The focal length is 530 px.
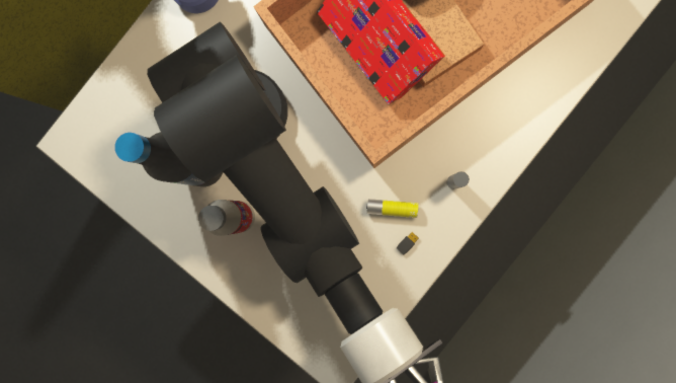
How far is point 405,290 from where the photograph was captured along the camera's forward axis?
2.433 feet

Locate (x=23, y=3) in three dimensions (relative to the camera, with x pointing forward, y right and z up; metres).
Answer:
(0.855, -0.501, 0.299)

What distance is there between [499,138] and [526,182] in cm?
75.2

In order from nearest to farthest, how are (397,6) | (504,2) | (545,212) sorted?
(397,6)
(504,2)
(545,212)

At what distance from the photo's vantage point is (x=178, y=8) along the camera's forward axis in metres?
0.780

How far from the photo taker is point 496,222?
1.435 meters

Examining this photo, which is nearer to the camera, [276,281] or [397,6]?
[397,6]

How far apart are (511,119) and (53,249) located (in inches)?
52.78

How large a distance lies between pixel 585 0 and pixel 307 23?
370mm

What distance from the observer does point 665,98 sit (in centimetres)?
127.0

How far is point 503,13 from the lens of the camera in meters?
0.742

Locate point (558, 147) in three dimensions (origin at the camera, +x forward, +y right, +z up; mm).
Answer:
(1430, 598, 119)

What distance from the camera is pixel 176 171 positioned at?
61.8cm

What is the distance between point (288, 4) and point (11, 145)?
1201 mm

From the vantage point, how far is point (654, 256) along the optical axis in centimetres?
80.4

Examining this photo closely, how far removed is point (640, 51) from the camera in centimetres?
142.3
